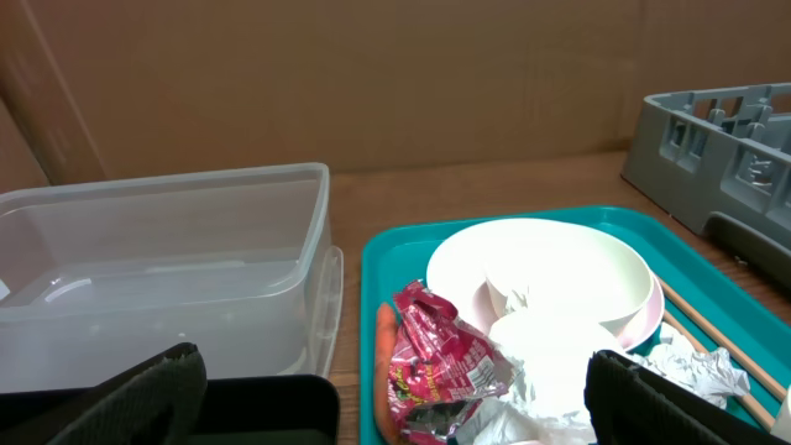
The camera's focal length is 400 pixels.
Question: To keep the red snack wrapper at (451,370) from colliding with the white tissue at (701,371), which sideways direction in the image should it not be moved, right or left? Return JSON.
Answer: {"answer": "right"}

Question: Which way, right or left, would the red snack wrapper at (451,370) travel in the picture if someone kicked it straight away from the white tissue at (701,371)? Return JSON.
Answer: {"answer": "left"}

